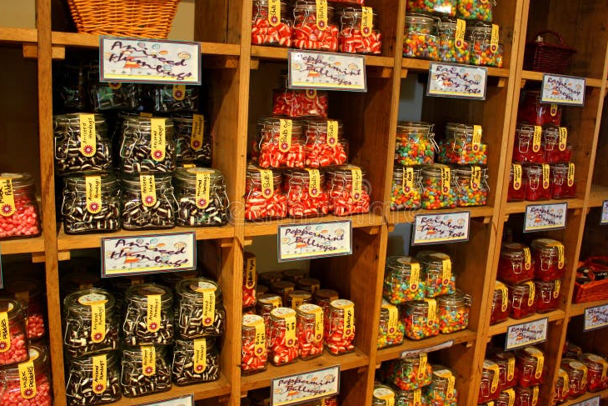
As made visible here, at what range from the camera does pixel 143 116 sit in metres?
1.66

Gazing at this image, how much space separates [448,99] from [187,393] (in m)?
1.61

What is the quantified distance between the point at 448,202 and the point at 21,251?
1487 millimetres

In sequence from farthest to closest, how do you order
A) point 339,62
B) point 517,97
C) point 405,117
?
point 405,117 > point 517,97 > point 339,62

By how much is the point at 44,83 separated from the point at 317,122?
2.74 ft

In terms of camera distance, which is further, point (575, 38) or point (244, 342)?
point (575, 38)

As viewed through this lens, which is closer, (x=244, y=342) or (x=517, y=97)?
(x=244, y=342)

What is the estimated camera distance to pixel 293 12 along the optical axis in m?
1.75

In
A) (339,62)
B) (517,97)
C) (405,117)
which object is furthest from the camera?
(405,117)

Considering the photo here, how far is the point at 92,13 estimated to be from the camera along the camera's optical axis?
4.68 feet

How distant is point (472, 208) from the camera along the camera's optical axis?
2.19m

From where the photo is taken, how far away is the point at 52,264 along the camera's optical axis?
1.48 metres

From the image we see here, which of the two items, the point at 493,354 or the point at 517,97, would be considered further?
the point at 493,354

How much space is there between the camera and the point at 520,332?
243cm

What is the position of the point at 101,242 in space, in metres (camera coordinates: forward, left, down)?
(1.51, 0.56, 0.11)

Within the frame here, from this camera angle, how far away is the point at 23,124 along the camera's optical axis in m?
1.81

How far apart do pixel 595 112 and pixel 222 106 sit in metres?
1.67

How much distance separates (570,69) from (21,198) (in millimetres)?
2312

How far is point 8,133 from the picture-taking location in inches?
70.6

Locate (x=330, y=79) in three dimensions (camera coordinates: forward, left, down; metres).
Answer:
(1.72, -0.08, -0.39)

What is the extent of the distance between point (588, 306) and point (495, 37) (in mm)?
1423

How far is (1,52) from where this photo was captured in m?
1.74

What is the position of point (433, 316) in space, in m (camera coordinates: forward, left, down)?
(2.21, -0.53, 0.46)
